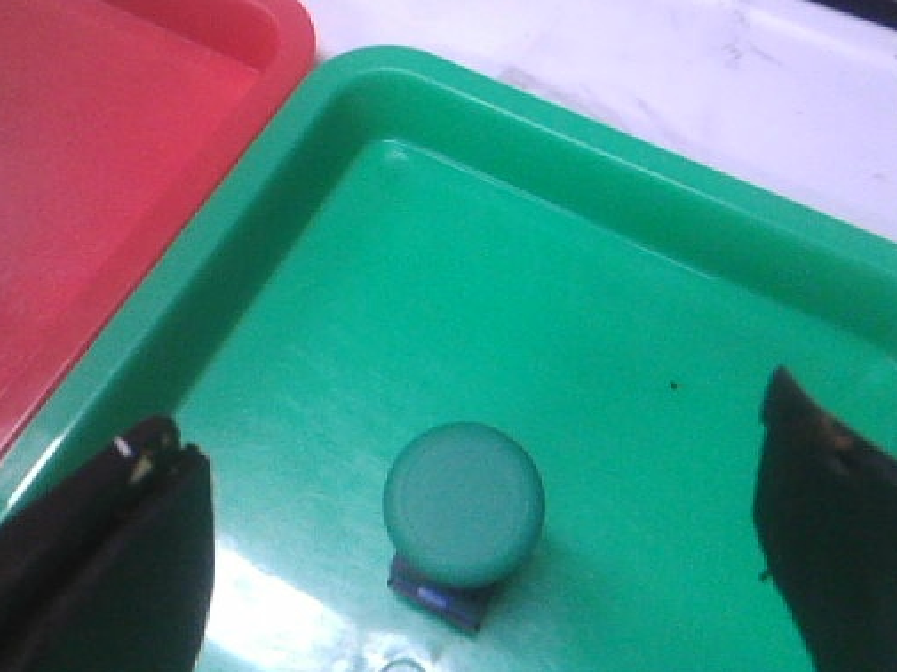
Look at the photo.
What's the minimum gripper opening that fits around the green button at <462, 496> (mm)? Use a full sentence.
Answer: Edge to edge, the green button at <462, 496> spans 37 mm.
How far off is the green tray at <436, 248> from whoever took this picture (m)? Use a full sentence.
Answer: The green tray at <436, 248> is at a depth of 0.324 m.
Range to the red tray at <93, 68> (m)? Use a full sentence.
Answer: The depth of the red tray at <93, 68> is 0.361 m.
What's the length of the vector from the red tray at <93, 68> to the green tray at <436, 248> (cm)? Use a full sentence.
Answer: Taking depth into account, the red tray at <93, 68> and the green tray at <436, 248> are 16.3 cm apart.
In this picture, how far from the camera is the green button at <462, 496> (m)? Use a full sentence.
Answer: The green button at <462, 496> lies at roughly 0.206 m from the camera.
